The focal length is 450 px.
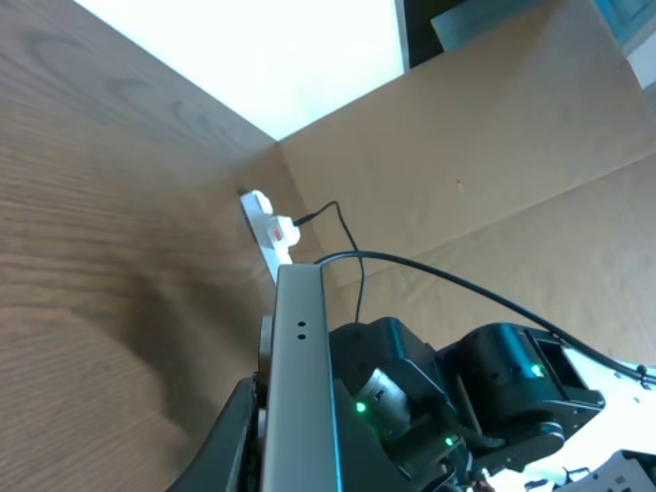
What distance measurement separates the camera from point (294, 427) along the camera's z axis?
71mm

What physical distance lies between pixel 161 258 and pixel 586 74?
3.146ft

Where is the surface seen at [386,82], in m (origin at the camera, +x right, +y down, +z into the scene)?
(0.136, -0.387, 1.061)

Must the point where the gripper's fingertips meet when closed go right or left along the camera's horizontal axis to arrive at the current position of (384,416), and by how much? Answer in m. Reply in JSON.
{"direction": "right", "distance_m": 0.039}

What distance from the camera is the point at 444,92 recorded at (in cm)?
102.7

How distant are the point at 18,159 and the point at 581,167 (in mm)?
1007

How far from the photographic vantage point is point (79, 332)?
0.975ft

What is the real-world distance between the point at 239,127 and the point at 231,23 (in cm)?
27.0

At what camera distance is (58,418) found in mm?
255

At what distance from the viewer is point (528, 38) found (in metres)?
0.987

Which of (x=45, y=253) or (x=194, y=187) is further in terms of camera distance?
(x=194, y=187)

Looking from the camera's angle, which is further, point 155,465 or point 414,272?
point 414,272

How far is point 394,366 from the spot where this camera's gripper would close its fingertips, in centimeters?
16.8

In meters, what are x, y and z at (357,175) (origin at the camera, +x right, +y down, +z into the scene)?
(0.069, -0.168, 1.070)

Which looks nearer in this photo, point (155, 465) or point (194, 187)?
point (155, 465)

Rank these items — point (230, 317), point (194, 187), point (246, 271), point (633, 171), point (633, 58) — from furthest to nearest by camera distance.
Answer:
point (633, 58), point (633, 171), point (246, 271), point (194, 187), point (230, 317)

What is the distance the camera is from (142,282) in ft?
1.268

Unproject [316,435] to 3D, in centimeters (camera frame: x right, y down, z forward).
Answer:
(-0.2, 3.0, 7.0)

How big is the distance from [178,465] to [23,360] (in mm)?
148

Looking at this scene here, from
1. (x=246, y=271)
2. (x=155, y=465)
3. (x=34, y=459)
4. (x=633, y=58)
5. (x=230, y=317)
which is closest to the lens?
(x=34, y=459)

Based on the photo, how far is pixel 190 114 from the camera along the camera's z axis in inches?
26.32

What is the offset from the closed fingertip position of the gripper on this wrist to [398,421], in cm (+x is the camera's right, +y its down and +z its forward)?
(4.7, 7.1, 17.2)

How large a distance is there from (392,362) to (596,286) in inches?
34.44

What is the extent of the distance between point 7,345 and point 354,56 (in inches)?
31.78

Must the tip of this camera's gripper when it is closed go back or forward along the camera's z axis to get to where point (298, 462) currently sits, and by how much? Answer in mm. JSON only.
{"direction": "back", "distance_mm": 28}

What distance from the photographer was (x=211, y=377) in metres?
0.429

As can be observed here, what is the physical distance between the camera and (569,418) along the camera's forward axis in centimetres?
26.3
